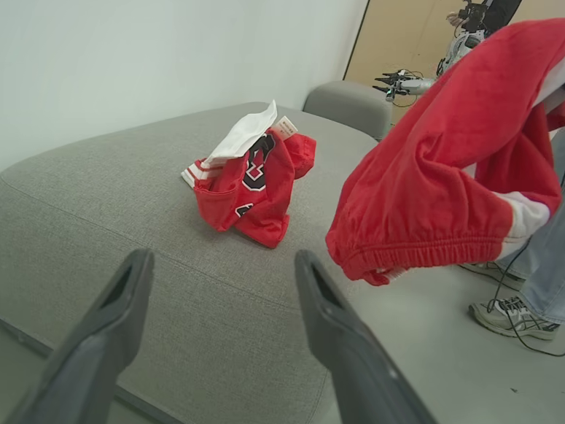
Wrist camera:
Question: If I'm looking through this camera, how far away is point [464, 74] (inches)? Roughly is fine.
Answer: Approximately 10 in

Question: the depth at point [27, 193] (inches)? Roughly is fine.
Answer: Approximately 16 in

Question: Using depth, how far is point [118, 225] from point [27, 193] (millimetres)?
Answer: Approximately 142 mm

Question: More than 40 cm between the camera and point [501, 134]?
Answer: Nope

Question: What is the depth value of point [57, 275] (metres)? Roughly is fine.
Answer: Approximately 0.40 m

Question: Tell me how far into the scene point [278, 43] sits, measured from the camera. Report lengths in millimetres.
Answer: Approximately 1400 mm

